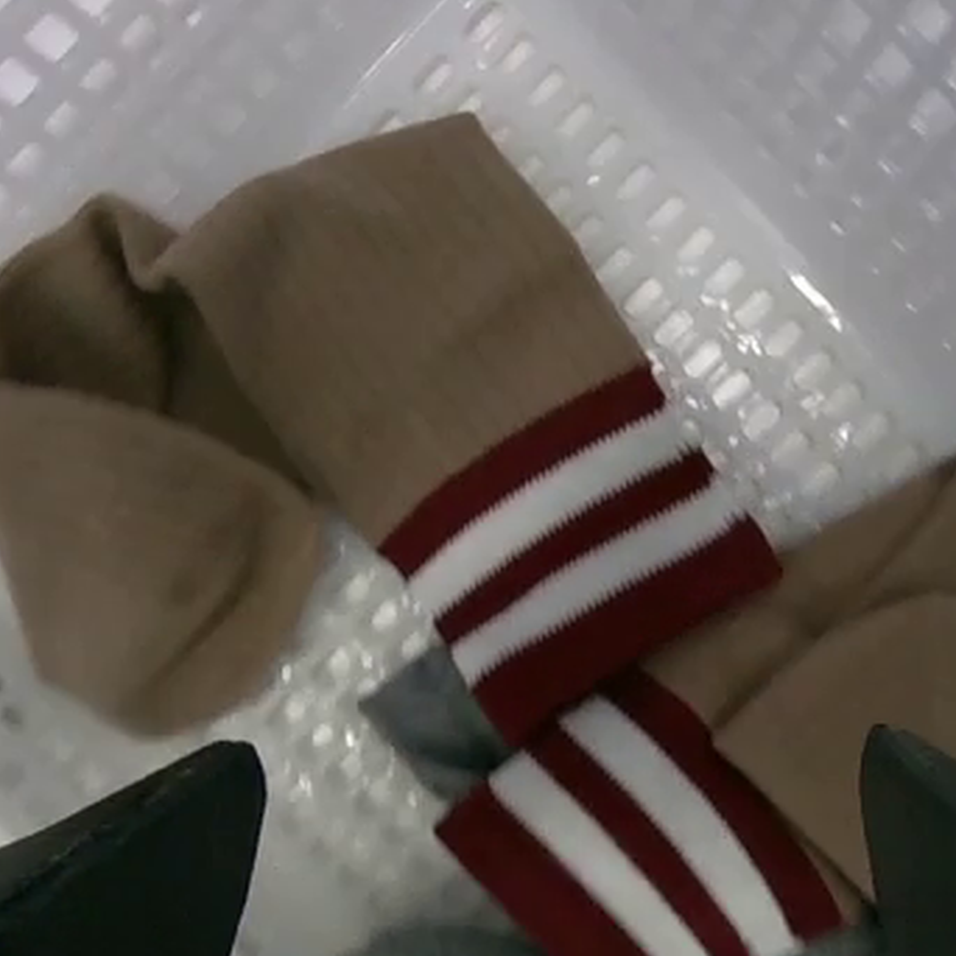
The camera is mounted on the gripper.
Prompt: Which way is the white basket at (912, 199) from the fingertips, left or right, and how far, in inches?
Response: right 2.5 in

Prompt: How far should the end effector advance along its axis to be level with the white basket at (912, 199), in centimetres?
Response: roughly 11.0 cm

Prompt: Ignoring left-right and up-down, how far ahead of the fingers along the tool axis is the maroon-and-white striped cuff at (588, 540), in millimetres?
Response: roughly 87 mm

